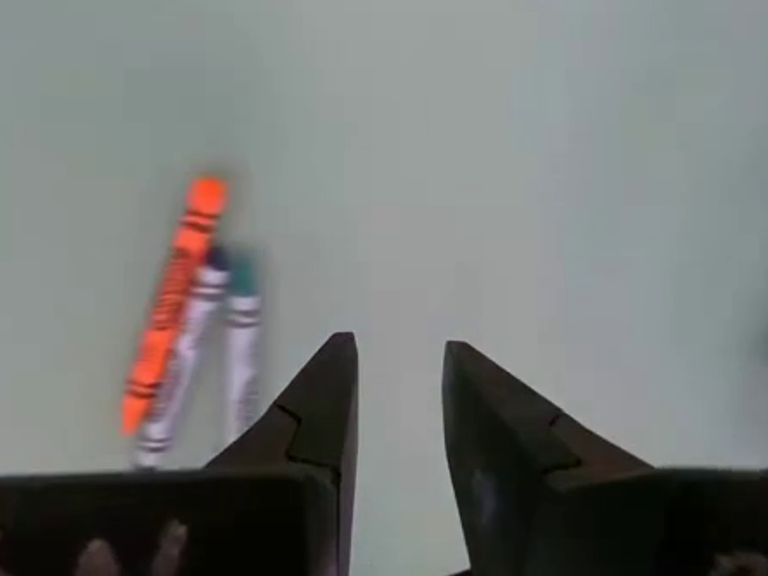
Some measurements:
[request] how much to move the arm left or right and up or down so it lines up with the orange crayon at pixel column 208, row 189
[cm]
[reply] left by 5.2 cm, then up by 2.1 cm
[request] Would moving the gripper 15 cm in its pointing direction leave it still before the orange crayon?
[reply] nope
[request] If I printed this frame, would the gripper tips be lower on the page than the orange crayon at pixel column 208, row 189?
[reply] yep
